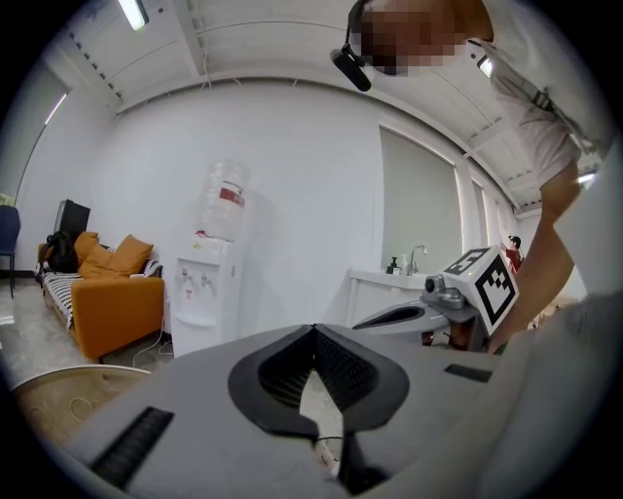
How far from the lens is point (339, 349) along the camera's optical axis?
74 millimetres

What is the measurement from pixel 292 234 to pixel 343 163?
2.470 feet

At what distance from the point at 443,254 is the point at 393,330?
185.4 centimetres

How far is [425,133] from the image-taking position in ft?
4.58

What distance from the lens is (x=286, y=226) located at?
3.345 ft

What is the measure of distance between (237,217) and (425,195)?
1.88 meters

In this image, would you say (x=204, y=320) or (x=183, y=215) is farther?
(x=183, y=215)

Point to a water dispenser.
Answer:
[209,284]

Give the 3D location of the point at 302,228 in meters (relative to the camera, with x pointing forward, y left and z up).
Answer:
(1.032, 0.068, 0.147)

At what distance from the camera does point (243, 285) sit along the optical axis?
94.4cm

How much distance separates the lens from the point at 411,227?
128.2 centimetres

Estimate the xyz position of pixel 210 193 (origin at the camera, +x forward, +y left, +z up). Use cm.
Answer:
(69.1, 55.7, 30.8)

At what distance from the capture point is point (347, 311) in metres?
1.01

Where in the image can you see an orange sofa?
[111,302]

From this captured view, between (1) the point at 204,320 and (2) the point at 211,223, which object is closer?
(1) the point at 204,320

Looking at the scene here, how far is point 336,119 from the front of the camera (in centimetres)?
118.8

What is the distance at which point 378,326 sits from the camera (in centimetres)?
14.4

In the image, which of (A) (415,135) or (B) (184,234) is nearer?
(B) (184,234)

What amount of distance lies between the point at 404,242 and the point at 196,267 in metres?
1.58
